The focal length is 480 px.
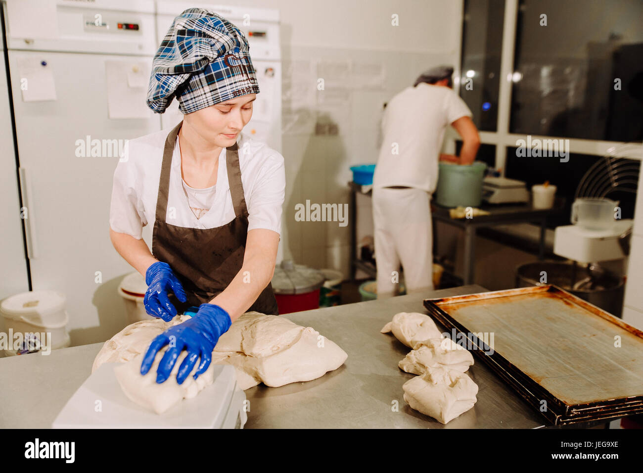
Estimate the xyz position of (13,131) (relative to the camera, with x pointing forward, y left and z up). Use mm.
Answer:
(2551, 1628, 556)

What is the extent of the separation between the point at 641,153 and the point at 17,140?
357 centimetres

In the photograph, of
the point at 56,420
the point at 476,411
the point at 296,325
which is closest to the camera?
the point at 56,420

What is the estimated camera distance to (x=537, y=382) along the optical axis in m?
1.23

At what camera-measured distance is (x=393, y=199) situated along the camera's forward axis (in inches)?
123

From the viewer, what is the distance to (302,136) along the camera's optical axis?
4.02m

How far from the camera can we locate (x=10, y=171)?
2.58m

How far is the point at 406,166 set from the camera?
10.1ft

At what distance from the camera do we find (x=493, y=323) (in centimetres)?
157

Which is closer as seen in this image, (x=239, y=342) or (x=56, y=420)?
(x=56, y=420)

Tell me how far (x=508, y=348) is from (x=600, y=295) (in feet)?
5.05

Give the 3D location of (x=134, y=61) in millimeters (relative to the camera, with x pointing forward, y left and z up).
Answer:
(2629, 1018, 956)

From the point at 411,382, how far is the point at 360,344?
33 cm

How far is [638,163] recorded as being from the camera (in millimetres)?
3031

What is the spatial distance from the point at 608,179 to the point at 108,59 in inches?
127

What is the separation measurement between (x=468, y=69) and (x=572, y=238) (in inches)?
90.4

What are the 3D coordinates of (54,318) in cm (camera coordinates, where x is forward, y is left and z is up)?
(261, 144, -44)

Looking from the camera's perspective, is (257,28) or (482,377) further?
(257,28)

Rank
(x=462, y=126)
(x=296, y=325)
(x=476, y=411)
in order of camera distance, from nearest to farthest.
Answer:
(x=476, y=411)
(x=296, y=325)
(x=462, y=126)

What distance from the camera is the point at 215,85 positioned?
4.42ft

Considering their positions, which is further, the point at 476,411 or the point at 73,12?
the point at 73,12

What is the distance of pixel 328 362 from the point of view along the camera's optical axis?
134cm
